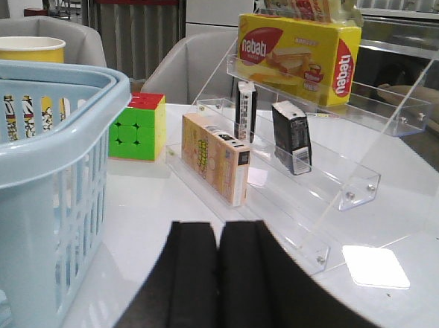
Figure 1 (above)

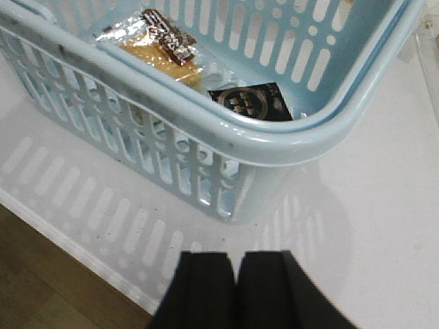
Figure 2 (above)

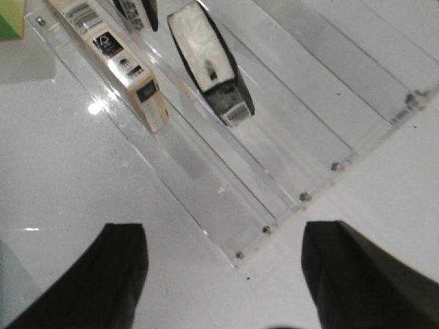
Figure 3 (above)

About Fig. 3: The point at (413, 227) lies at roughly 305mm from the camera.
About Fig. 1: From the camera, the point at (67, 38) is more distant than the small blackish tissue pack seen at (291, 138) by 621mm.
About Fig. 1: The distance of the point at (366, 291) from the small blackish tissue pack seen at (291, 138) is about 171mm.
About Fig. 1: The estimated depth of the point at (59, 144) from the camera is 203mm.
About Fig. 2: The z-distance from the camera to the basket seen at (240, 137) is 217mm.
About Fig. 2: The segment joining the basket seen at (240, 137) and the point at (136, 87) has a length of 63mm.
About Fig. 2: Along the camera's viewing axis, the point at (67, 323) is 1093mm out.
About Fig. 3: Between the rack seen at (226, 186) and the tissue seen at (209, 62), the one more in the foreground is the tissue.
